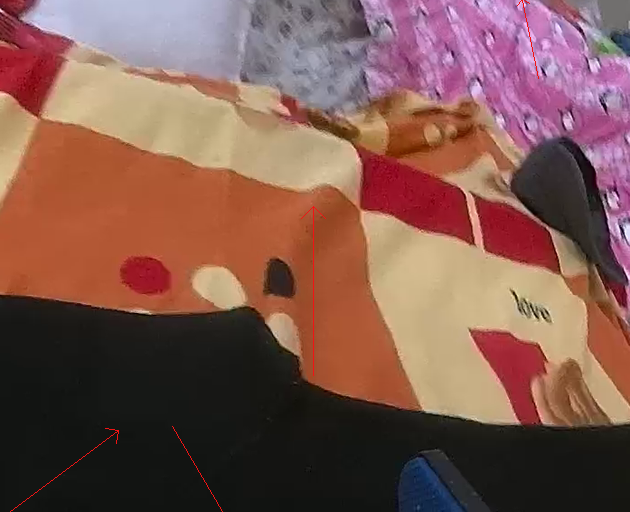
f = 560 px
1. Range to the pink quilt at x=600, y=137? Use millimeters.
Roughly 1030 mm
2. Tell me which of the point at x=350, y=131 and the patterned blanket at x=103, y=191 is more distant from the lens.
The point at x=350, y=131
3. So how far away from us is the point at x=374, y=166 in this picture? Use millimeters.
Roughly 454 mm
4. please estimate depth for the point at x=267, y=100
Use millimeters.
Roughly 772 mm
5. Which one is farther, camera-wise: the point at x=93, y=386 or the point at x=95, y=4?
The point at x=95, y=4
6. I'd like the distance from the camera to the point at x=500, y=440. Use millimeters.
Roughly 262 mm
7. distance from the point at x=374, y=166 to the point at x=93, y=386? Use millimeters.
Roughly 331 mm
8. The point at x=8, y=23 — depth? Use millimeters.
Roughly 675 mm
